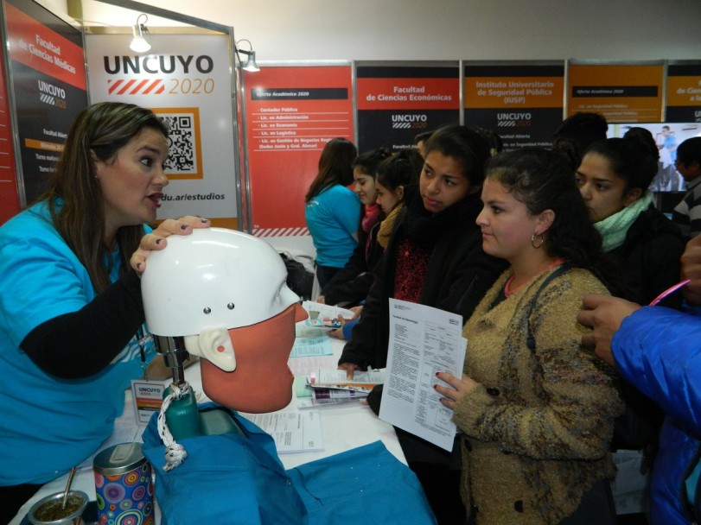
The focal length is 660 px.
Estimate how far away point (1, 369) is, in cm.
107.0
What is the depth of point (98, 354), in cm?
95.1
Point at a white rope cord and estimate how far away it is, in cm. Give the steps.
Position in the image: (164, 432)
Opposite edges: (169, 470), (174, 382)
Size in pixels = √((174 - 169)² + (470 - 382)²) = 88 px
True size ≈ 11.7 cm
Depth = focal length × true size / size in pixels = 660 × 11.7 / 88 = 87.7 cm
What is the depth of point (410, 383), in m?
1.212
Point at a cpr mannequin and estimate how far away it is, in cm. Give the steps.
Position in the image: (225, 321)
Opposite edges: (202, 230), (245, 411)
Size in pixels = √((245 - 202)² + (411 - 230)²) = 186 px
True size ≈ 25.4 cm
Depth = focal length × true size / size in pixels = 660 × 25.4 / 186 = 90.1 cm
